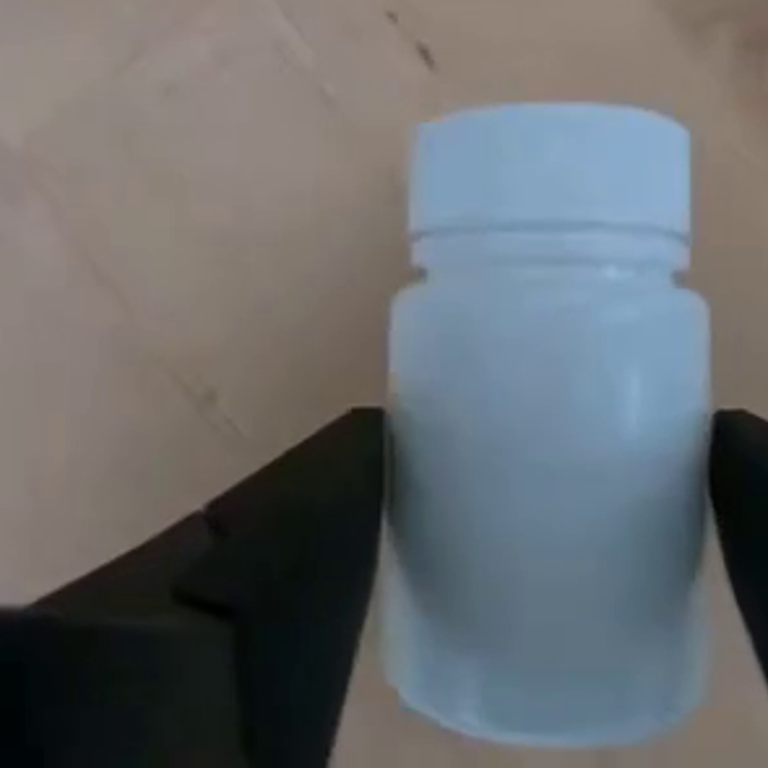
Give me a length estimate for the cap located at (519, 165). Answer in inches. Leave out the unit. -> 1.3
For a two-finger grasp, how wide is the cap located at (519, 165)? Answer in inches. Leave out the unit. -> 0.5
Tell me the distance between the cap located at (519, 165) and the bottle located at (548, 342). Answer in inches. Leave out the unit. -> 0.8
